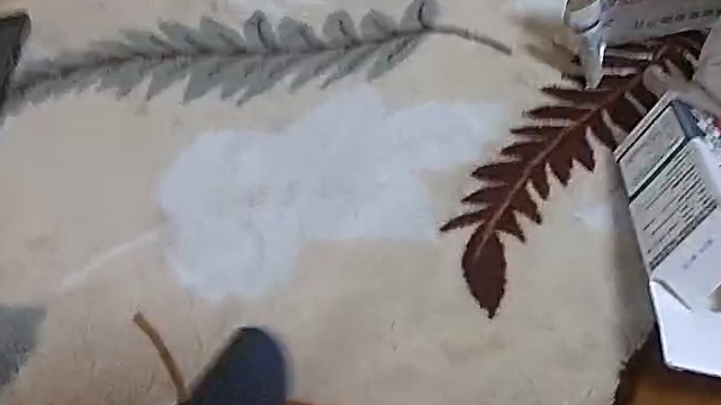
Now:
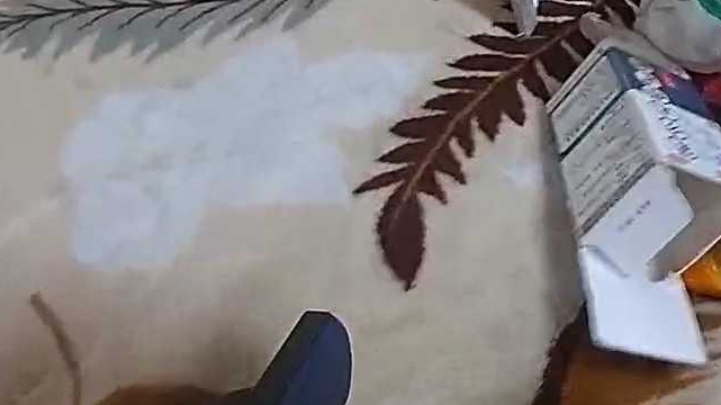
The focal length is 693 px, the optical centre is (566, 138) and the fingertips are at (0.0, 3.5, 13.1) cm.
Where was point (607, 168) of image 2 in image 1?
[674, 210]
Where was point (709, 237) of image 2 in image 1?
out of view
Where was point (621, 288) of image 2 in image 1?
[686, 318]
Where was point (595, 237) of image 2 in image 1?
[662, 272]
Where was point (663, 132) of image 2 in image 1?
out of view
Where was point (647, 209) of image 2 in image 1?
[709, 247]
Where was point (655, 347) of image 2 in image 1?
[718, 370]
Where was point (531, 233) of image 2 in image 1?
[602, 268]
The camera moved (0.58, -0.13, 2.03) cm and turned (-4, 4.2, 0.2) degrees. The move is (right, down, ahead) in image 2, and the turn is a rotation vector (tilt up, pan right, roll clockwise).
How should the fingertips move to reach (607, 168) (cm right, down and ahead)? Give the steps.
Same point in image 1: (674, 210)
Lens distortion: too large to triangulate
Depth by eye ~ 19.5 cm
Right of the camera = (x - centre x) * depth / focal length = (607 - 566) * 19.5 / 693 = 1.2 cm
Down from the camera = (y - centre y) * depth / focal length = (168 - 138) * 19.5 / 693 = 0.8 cm
Offset = (right, down, depth) - fingertips = (1.2, 0.8, 19.5) - (0.0, 3.5, 13.1) = (1.2, -2.7, 6.4) cm
Would closing now pinch that exact spot? no
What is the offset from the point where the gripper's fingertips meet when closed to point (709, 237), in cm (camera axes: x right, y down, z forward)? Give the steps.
Same point in image 1: out of view, so can't triangulate
Depth by eye ~ 18.6 cm
Right of the camera = (x - centre x) * depth / focal length = (709 - 566) * 18.6 / 693 = 3.8 cm
Down from the camera = (y - centre y) * depth / focal length = (237 - 138) * 18.6 / 693 = 2.7 cm
Offset = (right, down, depth) - fingertips = (3.8, 2.7, 18.6) - (0.0, 3.5, 13.1) = (3.8, -0.8, 5.5) cm
Would closing now pinch that exact spot? no
